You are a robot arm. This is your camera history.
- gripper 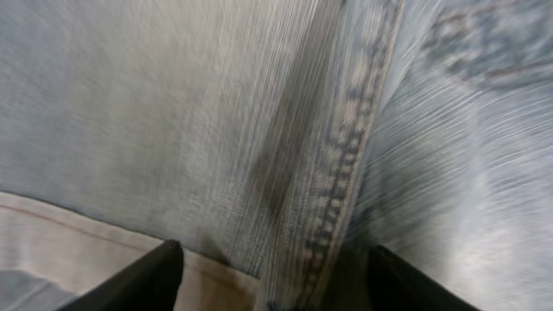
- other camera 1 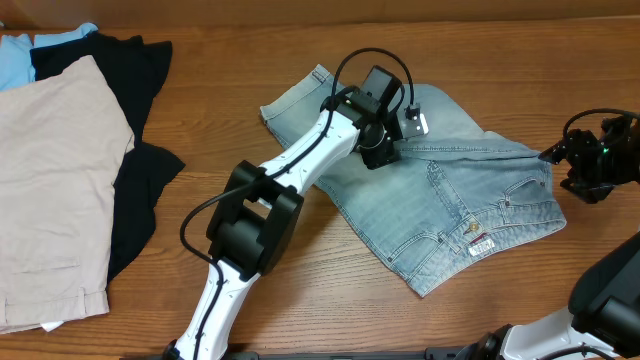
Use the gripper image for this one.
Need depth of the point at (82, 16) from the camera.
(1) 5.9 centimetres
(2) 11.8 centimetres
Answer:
2
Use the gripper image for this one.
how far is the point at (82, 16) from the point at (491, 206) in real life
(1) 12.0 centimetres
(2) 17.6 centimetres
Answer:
2
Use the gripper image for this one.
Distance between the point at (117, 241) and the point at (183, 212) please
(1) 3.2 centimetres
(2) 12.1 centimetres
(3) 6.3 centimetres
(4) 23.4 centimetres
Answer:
1
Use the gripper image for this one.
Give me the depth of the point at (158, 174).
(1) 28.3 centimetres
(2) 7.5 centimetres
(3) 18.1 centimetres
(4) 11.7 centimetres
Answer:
4
